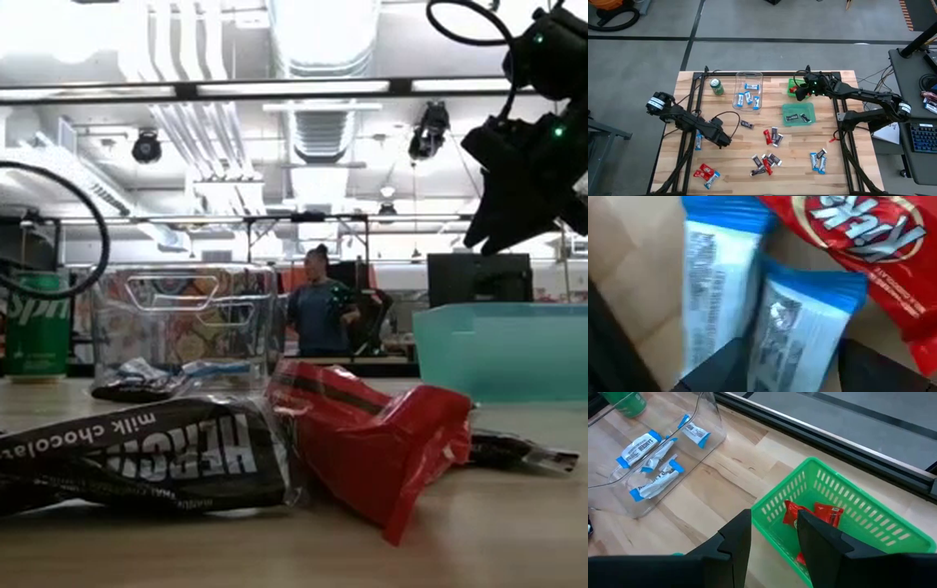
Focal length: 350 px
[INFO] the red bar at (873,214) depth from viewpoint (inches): 3.3
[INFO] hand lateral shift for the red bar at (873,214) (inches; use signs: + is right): 0.7
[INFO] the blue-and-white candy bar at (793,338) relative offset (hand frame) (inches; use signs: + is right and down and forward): (0.0, -0.3, -0.3)
